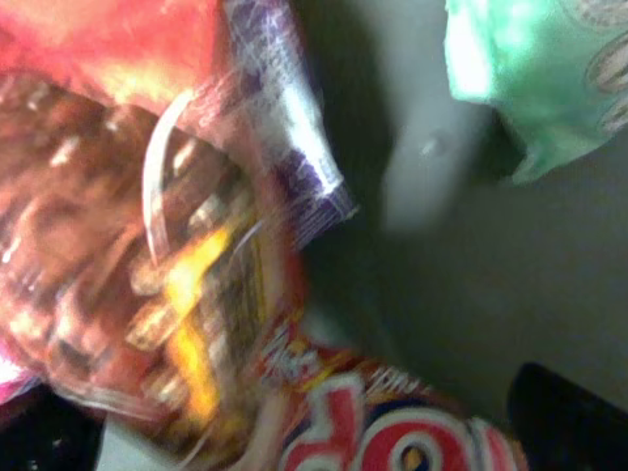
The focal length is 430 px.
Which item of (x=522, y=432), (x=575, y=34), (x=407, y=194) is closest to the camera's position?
(x=575, y=34)

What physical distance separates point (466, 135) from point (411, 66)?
0.90 inches

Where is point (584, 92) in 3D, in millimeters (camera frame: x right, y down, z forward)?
(49, -26, 78)

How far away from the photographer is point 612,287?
4.71 inches

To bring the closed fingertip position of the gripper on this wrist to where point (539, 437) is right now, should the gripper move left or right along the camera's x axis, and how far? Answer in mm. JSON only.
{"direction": "right", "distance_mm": 48}

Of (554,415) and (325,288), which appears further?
(325,288)

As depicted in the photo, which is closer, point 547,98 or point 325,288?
point 547,98

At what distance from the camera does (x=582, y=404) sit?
0.074 metres

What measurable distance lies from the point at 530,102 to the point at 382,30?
0.141 ft

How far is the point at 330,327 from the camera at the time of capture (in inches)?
4.75

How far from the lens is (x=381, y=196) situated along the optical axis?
11.4 cm

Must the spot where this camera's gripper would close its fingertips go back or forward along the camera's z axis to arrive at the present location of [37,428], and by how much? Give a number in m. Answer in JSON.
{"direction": "back", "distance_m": 0.022}

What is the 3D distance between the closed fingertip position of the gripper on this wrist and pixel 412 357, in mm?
41

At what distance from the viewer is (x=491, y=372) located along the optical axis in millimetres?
123

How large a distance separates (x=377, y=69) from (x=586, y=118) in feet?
0.161

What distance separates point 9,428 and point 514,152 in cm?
12.4

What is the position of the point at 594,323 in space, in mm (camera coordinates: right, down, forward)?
(80, 25, 121)

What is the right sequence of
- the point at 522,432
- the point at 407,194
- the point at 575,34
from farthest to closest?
the point at 407,194 → the point at 522,432 → the point at 575,34

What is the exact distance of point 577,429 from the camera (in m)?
0.075

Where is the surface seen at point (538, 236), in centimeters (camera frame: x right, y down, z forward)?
(6.1, 0.0, 11.6)

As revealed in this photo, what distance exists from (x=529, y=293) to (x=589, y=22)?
7.3 centimetres

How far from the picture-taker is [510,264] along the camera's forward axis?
0.385 ft

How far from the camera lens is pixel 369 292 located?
119 millimetres

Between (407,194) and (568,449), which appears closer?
(568,449)

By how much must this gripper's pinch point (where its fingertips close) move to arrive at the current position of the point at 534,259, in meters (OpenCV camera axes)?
(0.063, -0.027, 0.022)

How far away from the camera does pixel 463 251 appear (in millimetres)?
117

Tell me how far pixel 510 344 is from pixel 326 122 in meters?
0.081
